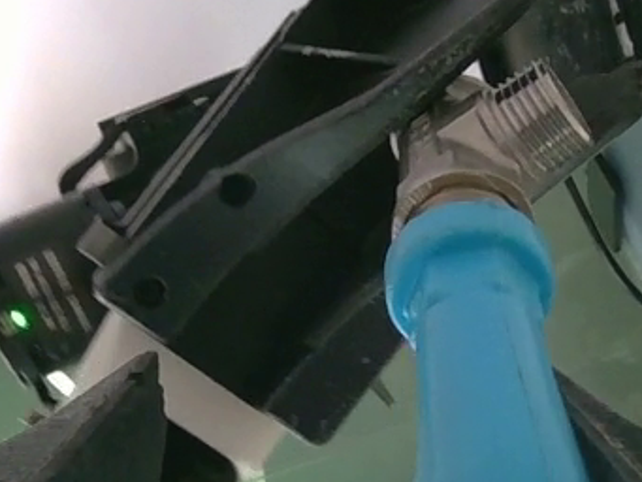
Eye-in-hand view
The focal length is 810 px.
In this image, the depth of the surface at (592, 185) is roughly ninety-four centimetres.
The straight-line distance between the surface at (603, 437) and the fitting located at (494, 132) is seven centimetres.
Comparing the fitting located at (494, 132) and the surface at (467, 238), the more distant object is the fitting located at (494, 132).
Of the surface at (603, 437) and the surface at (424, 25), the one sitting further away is the surface at (424, 25).
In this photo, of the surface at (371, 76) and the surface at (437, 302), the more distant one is the surface at (371, 76).
